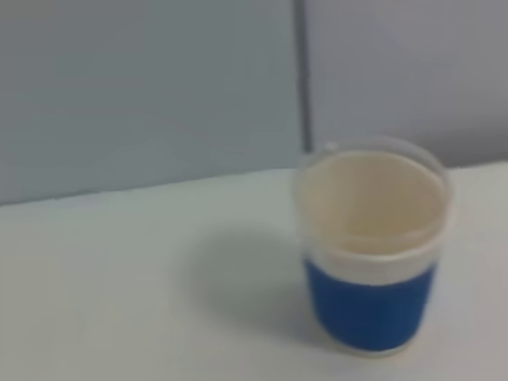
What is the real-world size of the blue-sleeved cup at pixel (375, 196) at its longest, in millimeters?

94 mm

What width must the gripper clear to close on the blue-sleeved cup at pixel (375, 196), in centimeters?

5.6 cm

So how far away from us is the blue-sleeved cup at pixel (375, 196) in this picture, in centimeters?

38.7 cm

